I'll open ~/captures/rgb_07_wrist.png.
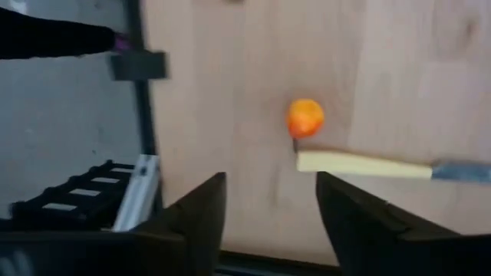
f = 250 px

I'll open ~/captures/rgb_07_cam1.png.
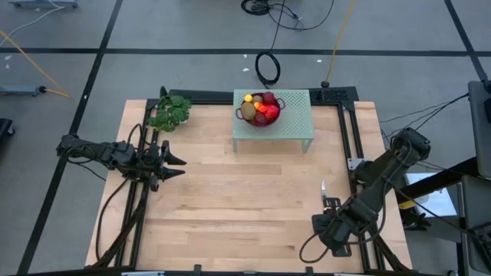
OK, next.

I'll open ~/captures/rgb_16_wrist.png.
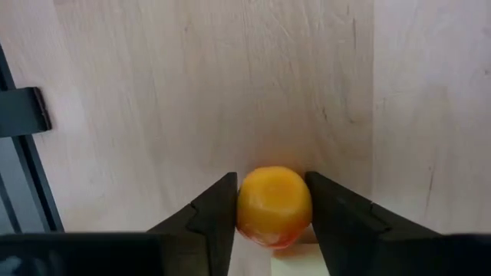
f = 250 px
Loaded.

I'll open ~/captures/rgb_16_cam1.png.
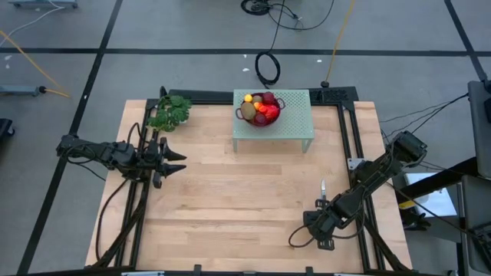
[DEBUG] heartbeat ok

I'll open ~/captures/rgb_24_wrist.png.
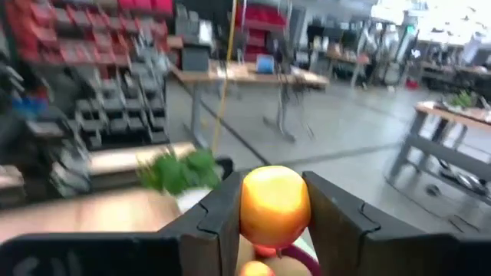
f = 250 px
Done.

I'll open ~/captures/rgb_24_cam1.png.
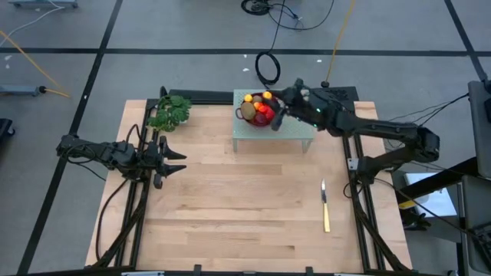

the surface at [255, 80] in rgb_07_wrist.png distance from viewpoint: 216 millimetres
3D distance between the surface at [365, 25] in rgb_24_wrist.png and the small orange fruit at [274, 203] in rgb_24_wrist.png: 6891 millimetres
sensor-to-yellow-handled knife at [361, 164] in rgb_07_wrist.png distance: 213 millimetres
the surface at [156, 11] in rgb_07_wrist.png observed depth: 216 millimetres
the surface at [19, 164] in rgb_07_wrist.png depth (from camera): 1470 millimetres
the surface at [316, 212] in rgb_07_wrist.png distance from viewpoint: 239 millimetres
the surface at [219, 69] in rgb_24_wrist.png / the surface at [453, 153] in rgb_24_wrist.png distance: 2187 millimetres
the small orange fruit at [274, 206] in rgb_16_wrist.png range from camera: 85 millimetres
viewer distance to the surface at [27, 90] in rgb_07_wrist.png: 1288 millimetres
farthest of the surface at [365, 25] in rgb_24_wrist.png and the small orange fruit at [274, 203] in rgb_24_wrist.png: the surface at [365, 25] in rgb_24_wrist.png
